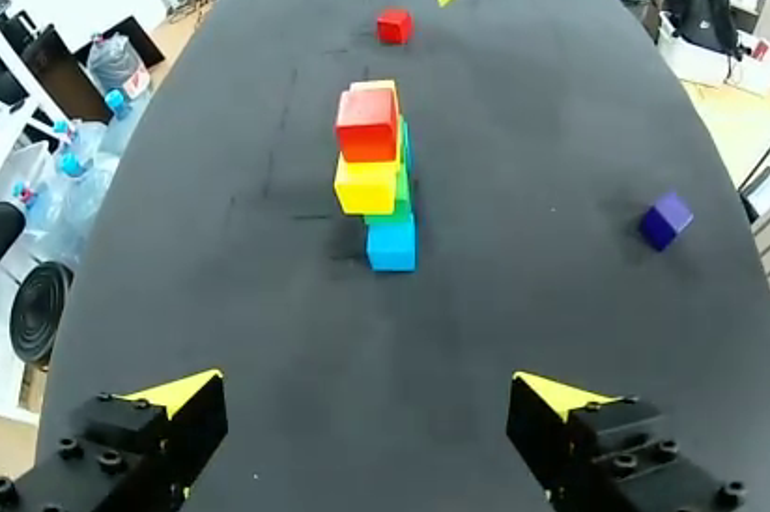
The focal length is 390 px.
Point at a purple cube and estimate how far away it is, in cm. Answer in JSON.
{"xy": [670, 215], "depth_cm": 23.2}
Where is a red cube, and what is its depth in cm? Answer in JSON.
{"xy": [367, 124], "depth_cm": 19.9}
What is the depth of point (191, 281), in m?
0.309
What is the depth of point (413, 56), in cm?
40.7
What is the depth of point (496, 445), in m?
0.212
